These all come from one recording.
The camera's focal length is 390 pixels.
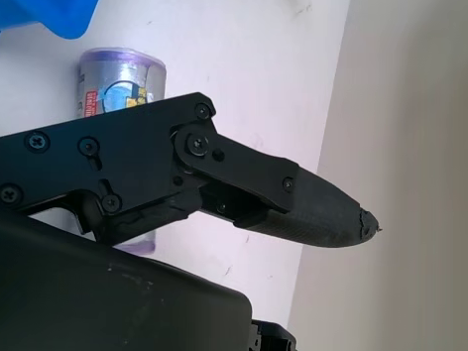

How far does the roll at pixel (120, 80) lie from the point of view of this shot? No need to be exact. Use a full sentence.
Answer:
The roll at pixel (120, 80) lies at roughly 213 millimetres from the camera.
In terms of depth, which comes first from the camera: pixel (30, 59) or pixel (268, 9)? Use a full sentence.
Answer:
Between pixel (30, 59) and pixel (268, 9), the one more in the foreground is pixel (30, 59).
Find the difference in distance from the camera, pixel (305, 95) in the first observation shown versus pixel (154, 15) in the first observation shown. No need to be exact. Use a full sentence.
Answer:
The camera's distance to pixel (305, 95) in the first observation shown is greater than its distance to pixel (154, 15) in the first observation shown by 288 millimetres.
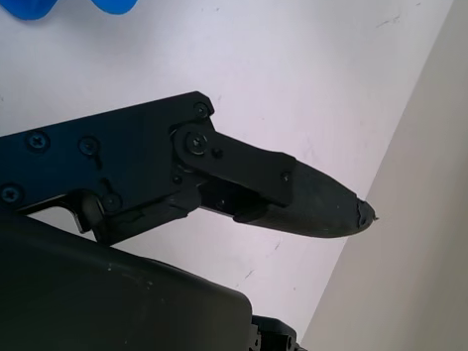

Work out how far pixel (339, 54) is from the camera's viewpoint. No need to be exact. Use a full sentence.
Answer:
Along the camera's viewing axis, pixel (339, 54) is 452 millimetres out.
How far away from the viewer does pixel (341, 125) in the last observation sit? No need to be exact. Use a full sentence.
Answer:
Pixel (341, 125) in the last observation has a depth from the camera of 491 millimetres.
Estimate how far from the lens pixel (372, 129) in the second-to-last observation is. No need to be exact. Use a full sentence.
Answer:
The scene depth at pixel (372, 129) in the second-to-last observation is 656 millimetres.
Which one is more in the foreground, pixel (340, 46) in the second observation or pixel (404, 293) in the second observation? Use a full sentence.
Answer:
Between pixel (404, 293) in the second observation and pixel (340, 46) in the second observation, the nearer to the camera turns out to be pixel (340, 46) in the second observation.
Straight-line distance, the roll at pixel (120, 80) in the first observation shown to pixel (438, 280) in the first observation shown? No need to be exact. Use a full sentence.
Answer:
A string stretched from the roll at pixel (120, 80) in the first observation shown to pixel (438, 280) in the first observation shown would measure 509 millimetres.
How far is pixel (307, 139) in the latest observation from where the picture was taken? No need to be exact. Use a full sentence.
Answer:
Along the camera's viewing axis, pixel (307, 139) in the latest observation is 430 millimetres out.
